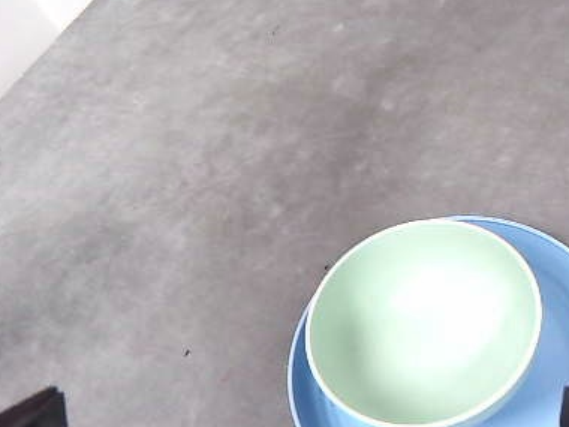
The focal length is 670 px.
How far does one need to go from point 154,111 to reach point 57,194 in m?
0.129

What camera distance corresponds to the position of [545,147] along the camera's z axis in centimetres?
49.0

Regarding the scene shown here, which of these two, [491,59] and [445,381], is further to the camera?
[491,59]

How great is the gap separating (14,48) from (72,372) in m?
1.109

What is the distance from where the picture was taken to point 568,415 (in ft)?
0.381

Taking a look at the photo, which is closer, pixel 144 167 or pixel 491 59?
pixel 491 59

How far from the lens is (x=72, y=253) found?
0.625m

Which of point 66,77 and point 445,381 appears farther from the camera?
point 66,77

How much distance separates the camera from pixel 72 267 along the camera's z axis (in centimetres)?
61.4

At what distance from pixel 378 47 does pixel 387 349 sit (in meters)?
0.320

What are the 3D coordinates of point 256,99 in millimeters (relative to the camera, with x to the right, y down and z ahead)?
(-27, -110, 662)

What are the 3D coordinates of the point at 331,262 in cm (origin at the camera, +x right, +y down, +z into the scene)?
(3.5, 3.7, 50.2)

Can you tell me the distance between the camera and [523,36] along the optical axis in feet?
1.868

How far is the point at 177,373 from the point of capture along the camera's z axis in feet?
1.622

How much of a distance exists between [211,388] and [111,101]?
15.92 inches

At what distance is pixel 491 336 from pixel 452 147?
0.170 m

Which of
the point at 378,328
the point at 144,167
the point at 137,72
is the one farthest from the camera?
the point at 137,72

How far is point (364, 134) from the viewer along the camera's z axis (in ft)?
1.879

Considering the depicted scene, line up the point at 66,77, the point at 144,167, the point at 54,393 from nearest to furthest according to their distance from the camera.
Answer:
the point at 54,393, the point at 144,167, the point at 66,77

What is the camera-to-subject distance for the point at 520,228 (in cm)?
42.7

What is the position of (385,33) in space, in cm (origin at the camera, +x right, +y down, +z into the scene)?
(9.6, -17.0, 64.5)

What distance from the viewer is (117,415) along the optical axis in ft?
1.616

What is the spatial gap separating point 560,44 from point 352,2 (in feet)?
0.751
